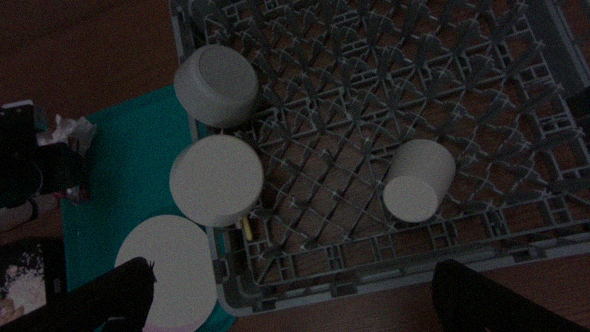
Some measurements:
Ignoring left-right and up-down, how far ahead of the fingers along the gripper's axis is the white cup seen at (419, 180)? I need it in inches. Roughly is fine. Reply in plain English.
8 inches ahead.

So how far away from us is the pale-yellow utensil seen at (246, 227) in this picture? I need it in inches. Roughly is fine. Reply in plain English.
The camera is 17 inches from the pale-yellow utensil seen at (246, 227).

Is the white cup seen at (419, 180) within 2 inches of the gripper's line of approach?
No

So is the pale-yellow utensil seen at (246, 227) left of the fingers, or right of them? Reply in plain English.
I'd say left.

